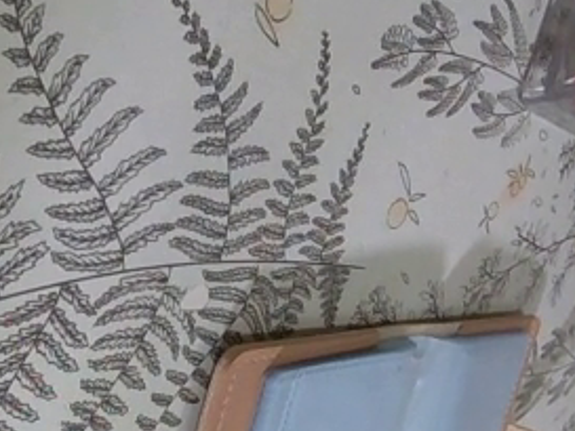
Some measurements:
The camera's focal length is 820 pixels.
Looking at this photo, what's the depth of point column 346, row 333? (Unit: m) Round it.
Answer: 0.20 meters
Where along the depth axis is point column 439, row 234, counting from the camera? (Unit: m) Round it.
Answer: 0.23 meters
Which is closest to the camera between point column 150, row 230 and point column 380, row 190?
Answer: Point column 150, row 230
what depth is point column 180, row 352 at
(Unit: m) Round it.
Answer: 0.16 meters
